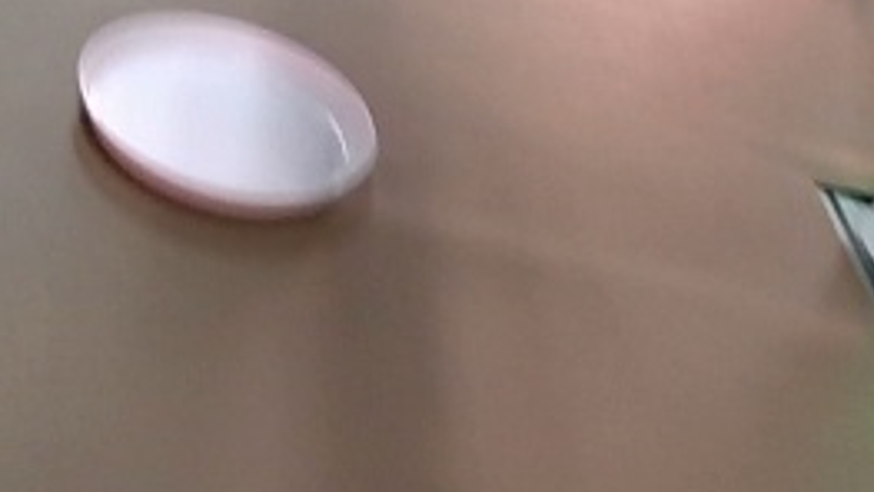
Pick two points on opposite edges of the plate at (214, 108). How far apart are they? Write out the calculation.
Real span ≈ 18.0 cm
Edge pixels: (81, 83), (373, 148)
Span in pixels = √((373 - 81)² + (148 - 83)²) = 299 px
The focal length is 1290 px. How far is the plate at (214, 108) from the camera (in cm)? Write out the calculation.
Depth = focal length · real span / span in pixels = 1290 · 18.0 / 299 = 77.7 cm
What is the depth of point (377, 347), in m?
0.697
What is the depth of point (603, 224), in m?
0.879
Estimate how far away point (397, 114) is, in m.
0.897
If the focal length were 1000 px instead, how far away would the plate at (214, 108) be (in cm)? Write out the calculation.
Depth = focal length · real span / span in pixels = 1000 · 18.0 / 299 = 60.2 cm
